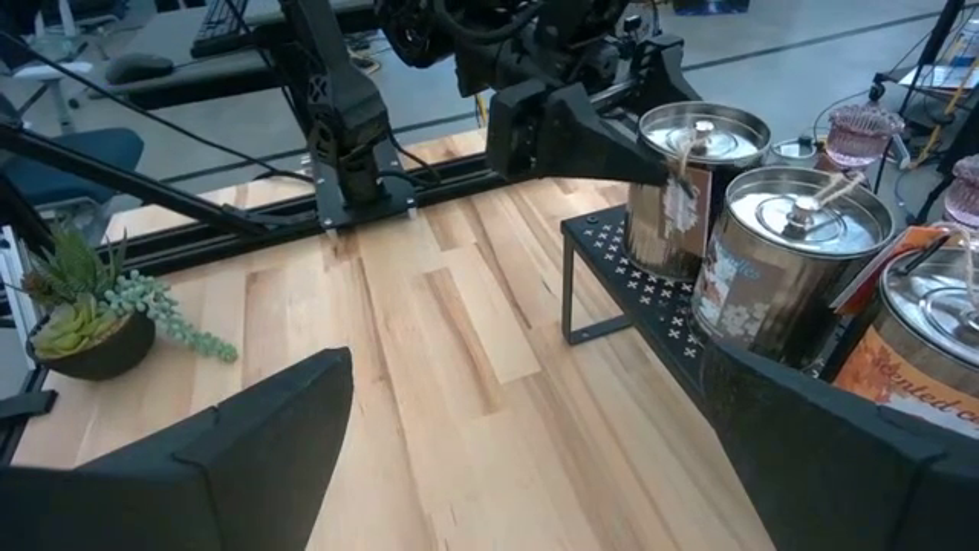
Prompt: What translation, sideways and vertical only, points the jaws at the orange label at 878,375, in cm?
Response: Just 15.2 cm right and 5.3 cm down.

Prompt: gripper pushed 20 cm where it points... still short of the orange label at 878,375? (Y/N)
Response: N

